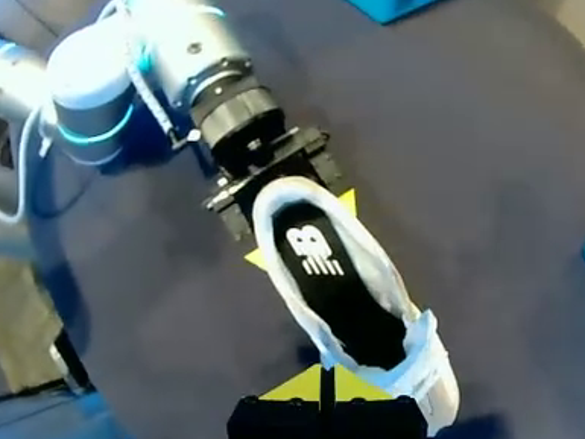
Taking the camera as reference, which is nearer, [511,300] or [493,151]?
[511,300]

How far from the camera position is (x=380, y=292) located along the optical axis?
275 millimetres

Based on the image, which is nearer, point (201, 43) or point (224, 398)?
point (201, 43)

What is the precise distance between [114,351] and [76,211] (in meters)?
0.21

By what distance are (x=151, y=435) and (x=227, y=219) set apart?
0.32 meters

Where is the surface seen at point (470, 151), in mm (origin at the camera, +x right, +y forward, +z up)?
(207, 331, 86)

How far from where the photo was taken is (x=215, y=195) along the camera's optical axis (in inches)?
11.87

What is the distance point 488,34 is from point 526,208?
27.5cm

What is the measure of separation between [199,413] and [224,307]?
142 mm

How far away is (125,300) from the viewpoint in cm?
36.9

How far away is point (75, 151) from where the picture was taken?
1.066 feet

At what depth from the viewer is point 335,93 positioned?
0.37 meters

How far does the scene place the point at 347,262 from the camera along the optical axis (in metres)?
0.29

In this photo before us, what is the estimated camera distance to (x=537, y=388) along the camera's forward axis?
0.865 ft

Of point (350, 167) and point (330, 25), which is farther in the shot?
point (330, 25)

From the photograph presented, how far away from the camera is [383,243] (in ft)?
1.08

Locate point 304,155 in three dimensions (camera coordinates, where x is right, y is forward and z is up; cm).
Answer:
(1.1, 30.3, 6.1)

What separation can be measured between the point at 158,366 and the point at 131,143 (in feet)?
0.99

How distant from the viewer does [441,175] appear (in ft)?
1.09

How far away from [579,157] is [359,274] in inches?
14.17

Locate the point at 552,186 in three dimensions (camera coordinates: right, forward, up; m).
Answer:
(0.324, 0.305, 0.052)
